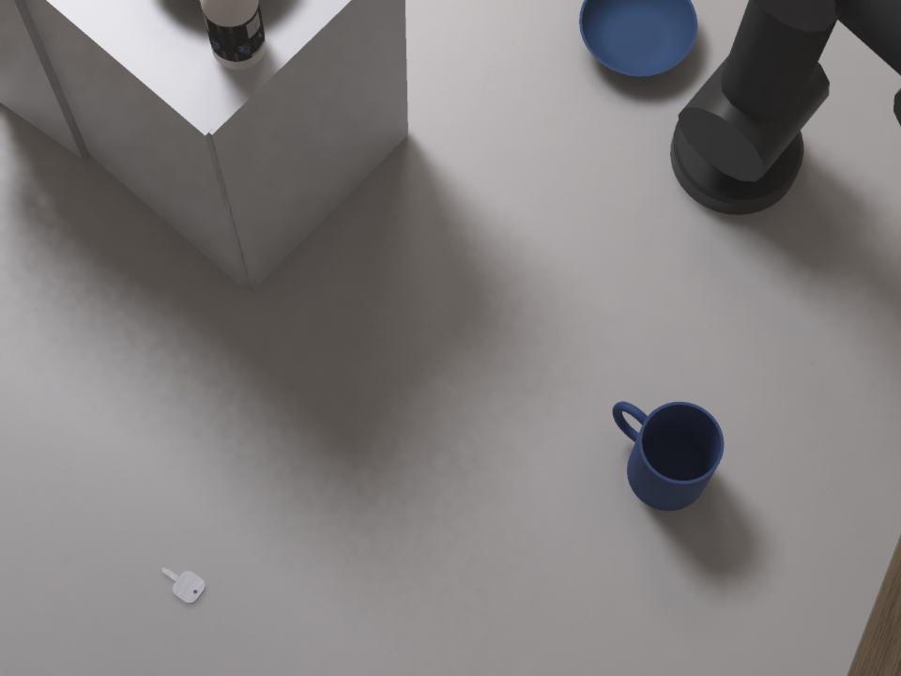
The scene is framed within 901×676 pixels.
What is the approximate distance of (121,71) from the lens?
5.214 ft

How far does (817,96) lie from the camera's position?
5.992 feet

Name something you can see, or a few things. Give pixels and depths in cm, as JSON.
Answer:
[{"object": "mug", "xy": [671, 452], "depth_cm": 185.7}]

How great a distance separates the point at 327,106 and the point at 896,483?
68.7 centimetres

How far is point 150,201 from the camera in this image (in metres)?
1.92

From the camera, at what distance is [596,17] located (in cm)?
200.5

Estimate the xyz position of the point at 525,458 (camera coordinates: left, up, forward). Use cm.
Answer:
(-7.6, -12.2, 185.7)

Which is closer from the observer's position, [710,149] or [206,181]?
[206,181]

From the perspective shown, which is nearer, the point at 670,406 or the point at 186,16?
the point at 186,16

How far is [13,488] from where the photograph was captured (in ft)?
6.04

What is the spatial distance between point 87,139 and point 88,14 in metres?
0.34

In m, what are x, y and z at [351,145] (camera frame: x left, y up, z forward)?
(0.100, 0.194, 1.850)

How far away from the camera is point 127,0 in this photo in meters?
1.59

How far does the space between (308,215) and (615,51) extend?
1.289ft

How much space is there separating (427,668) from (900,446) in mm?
532

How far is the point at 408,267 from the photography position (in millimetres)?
1922

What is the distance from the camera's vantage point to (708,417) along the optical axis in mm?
1761

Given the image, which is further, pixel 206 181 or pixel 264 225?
pixel 264 225
